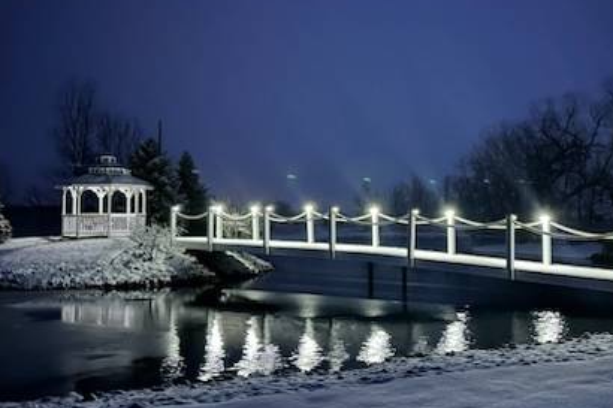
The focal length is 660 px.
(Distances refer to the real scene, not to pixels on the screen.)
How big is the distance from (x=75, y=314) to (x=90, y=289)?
608 centimetres

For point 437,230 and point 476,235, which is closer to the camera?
point 476,235

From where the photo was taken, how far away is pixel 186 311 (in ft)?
53.4

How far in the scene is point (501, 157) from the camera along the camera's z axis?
5062 centimetres

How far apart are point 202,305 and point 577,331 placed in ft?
31.5

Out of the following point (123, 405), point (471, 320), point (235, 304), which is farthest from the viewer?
point (235, 304)

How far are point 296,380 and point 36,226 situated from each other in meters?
38.4

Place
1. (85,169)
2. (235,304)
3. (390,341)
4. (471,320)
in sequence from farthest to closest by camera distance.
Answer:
(85,169), (235,304), (471,320), (390,341)

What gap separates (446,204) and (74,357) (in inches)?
2565

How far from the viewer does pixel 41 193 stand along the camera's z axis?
66.9 m

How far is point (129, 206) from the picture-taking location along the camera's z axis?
2919 cm

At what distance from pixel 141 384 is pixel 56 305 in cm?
995

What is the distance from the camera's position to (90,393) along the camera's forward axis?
7814 mm

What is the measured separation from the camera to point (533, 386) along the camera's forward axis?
197 inches

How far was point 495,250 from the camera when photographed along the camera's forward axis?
109 feet

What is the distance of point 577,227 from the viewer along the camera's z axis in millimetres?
42843

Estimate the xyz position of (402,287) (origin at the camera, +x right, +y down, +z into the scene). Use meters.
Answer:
(3.14, 2.72, 21.06)

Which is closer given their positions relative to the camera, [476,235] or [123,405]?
[123,405]

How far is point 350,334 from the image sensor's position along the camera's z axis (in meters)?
12.4

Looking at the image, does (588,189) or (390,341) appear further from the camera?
(588,189)

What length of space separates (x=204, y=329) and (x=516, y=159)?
40226 millimetres

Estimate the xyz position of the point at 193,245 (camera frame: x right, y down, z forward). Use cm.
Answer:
(-413, 156, 2473)

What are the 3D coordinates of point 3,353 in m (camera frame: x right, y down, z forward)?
(-4.78, 2.38, 10.85)
